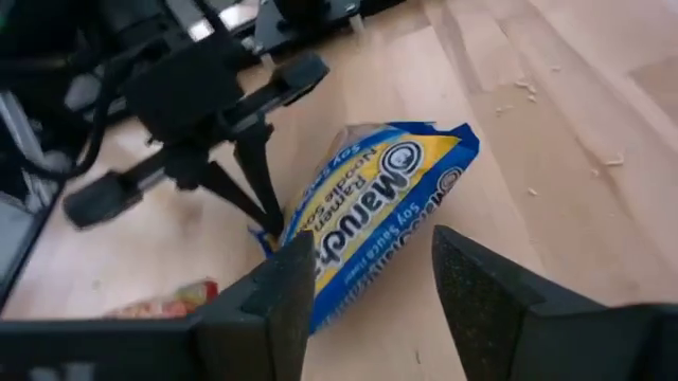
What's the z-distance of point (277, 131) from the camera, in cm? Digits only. 32.4
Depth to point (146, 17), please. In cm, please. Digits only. 20.1
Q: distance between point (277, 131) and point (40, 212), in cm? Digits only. 31.0
